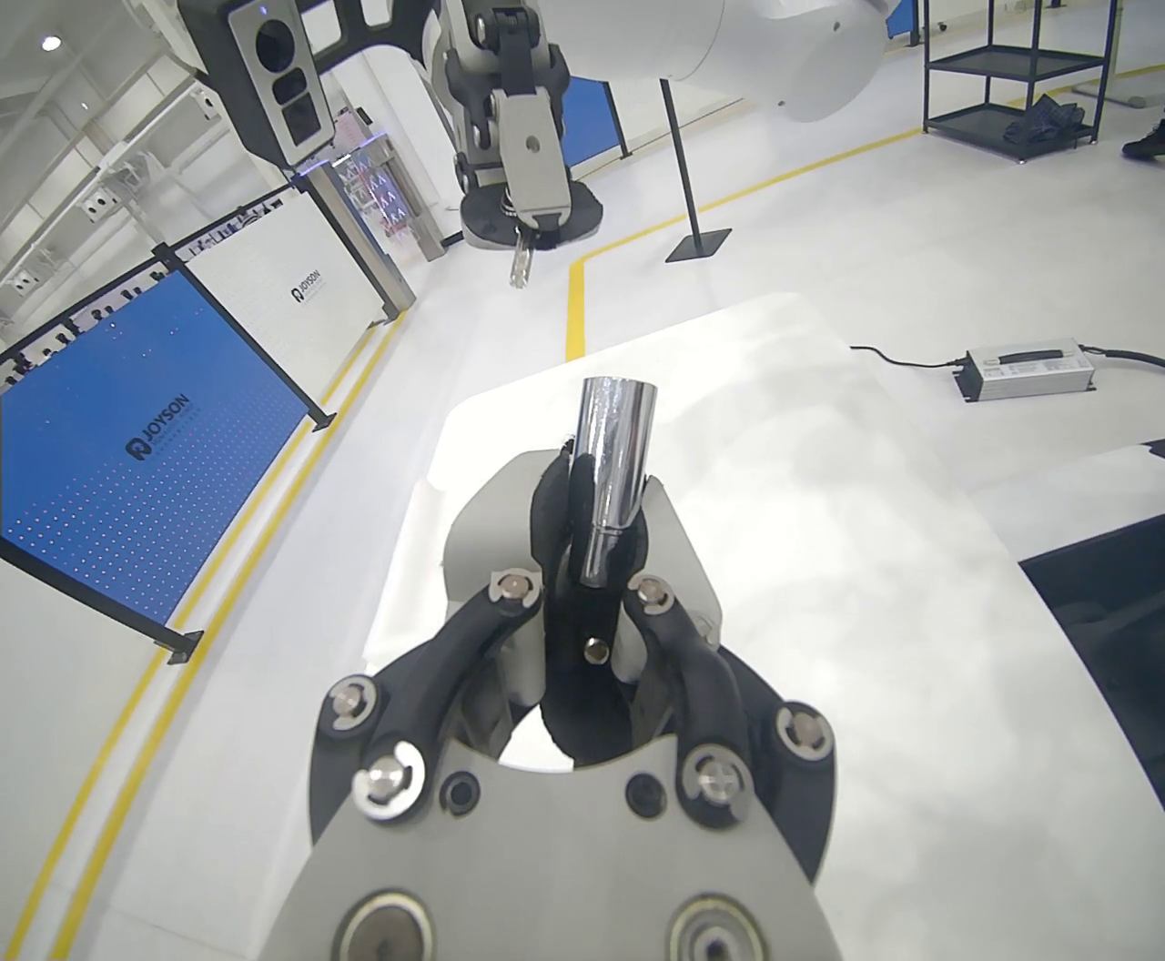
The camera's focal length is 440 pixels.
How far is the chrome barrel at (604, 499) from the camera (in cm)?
10.8
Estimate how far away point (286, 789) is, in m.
1.11
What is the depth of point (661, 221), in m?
2.79
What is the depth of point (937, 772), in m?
0.25
